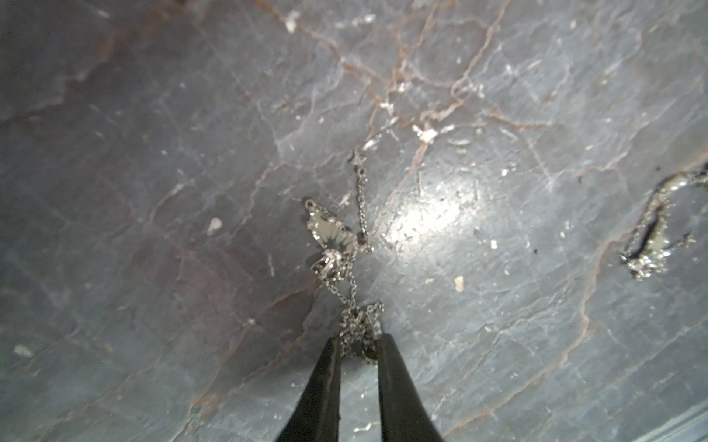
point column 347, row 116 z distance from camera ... 0.07 m
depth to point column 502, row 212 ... 0.09 m
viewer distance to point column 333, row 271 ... 0.09 m
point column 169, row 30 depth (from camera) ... 0.06 m
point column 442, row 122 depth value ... 0.08 m
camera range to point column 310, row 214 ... 0.08 m
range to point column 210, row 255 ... 0.08 m
